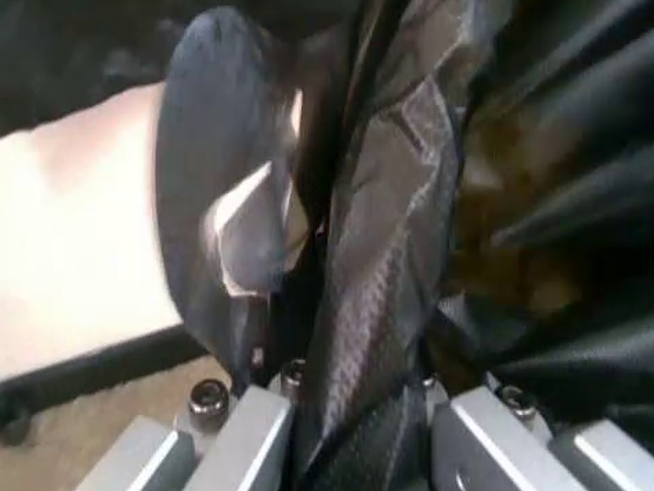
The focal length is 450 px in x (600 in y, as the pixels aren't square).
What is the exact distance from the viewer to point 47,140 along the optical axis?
358 mm

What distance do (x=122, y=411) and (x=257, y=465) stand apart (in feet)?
1.693

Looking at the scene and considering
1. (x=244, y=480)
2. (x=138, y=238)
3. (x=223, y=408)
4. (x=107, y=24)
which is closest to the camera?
(x=244, y=480)

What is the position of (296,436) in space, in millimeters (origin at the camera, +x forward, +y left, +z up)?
(85, 6, -28)

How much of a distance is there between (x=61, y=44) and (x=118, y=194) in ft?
0.535

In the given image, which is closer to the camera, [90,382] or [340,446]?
[340,446]

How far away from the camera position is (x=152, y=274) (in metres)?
0.477

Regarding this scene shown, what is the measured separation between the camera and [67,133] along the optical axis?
363 mm

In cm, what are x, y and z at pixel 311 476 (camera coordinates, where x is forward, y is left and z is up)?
(8.2, 0.3, -3.2)

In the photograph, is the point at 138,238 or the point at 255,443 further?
the point at 138,238

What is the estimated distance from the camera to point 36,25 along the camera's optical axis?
24.1 centimetres

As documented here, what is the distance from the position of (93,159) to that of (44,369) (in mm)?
213

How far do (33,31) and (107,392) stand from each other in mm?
375

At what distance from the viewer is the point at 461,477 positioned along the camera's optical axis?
84 millimetres

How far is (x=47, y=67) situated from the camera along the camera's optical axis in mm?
258

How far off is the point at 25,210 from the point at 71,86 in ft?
0.485

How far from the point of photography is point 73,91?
284 millimetres

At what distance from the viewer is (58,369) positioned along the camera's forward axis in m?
0.479

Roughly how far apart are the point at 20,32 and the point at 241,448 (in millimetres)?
256

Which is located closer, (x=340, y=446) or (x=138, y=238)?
(x=340, y=446)

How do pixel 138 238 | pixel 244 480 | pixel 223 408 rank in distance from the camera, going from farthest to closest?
pixel 138 238 → pixel 223 408 → pixel 244 480

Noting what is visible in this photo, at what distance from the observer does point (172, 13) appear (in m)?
0.316

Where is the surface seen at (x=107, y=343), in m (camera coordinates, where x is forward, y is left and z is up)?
(0.496, 0.255, -0.085)
